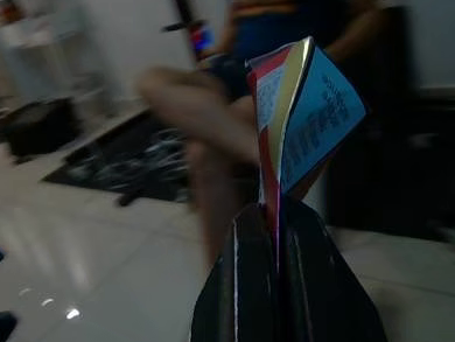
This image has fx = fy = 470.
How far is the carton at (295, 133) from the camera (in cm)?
12.2
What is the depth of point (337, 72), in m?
0.125
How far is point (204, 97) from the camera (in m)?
1.067
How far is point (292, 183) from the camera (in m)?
0.108
